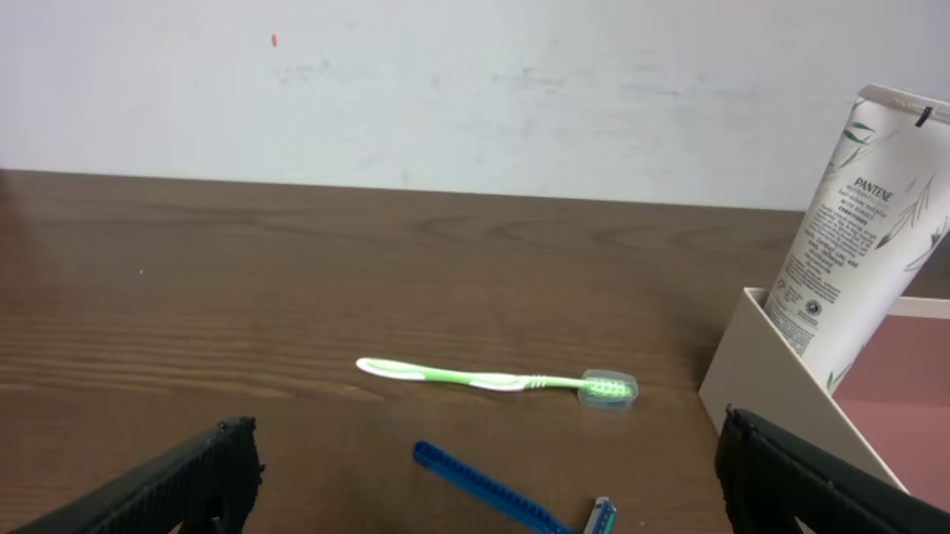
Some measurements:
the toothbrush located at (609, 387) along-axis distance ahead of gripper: 17.8 cm
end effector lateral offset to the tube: 17.6 cm to the right
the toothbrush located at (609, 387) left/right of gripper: right
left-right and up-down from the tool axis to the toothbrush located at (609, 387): 8.6 cm to the right and 13.7 cm down
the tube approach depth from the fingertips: 12.9 cm
